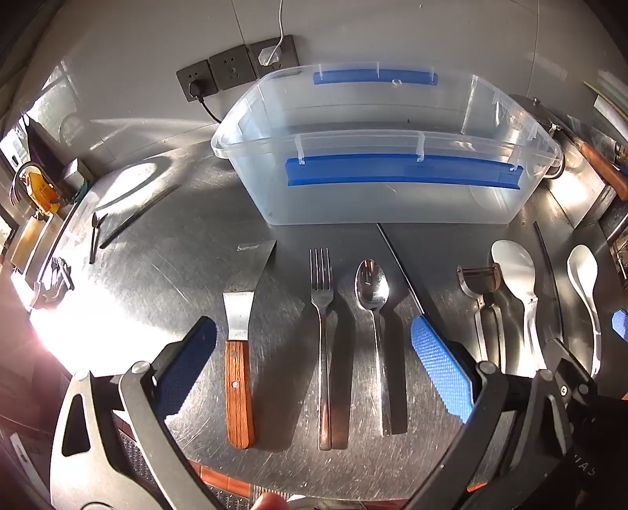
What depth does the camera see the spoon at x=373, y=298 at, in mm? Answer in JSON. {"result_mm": 242}
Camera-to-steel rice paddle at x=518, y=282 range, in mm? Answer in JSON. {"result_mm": 210}
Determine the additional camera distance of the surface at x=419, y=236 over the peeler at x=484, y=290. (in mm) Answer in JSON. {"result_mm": 66}
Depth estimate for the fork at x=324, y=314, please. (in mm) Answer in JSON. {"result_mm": 249}
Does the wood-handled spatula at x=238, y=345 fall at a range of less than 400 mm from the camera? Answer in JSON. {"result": true}
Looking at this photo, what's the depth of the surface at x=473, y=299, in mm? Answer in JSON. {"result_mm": 233}
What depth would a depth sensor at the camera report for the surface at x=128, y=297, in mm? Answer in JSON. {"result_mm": 304}
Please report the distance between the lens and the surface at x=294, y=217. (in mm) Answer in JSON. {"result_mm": 312}
